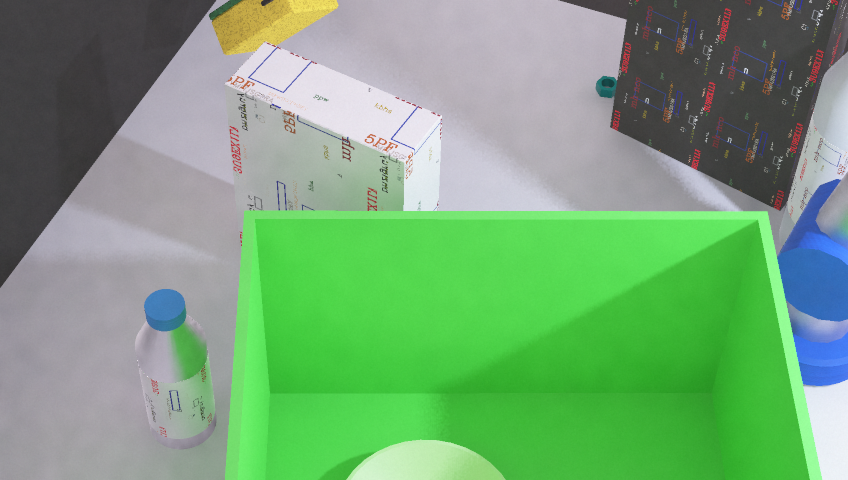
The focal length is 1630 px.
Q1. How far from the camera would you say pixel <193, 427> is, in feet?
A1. 4.2 feet, roughly.

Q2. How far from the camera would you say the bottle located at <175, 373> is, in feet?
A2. 4.0 feet, roughly.

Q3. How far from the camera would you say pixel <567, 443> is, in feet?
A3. 4.3 feet, roughly.

